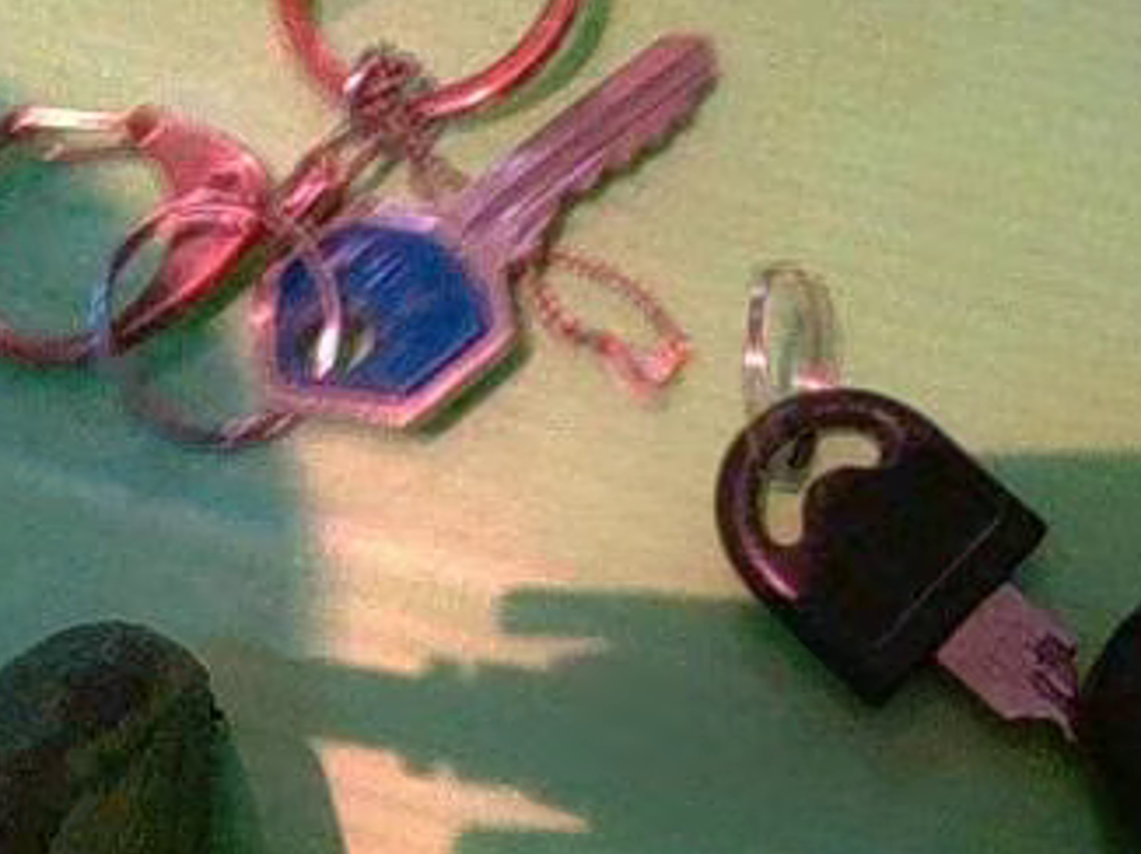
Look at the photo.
width (the small dark key near (890, 582)) ... 19 mm
the small dark key near (890, 582) end-to-end length ... 32 mm
the small dark key near (890, 582) observed depth ... 103 mm
